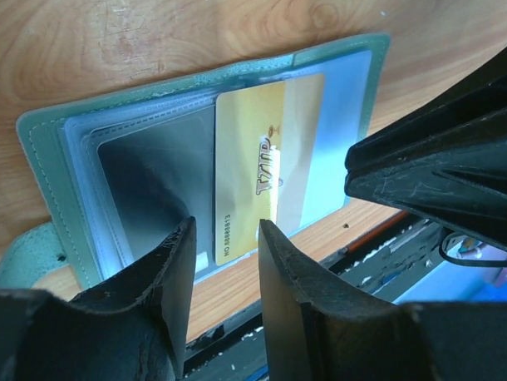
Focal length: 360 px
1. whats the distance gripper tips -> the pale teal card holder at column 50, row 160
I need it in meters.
I'd put it at 0.071 m.
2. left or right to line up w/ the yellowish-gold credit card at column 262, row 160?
I'd say right.
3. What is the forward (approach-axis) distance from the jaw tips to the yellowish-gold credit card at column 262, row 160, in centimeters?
2.6 cm from the fingertips.
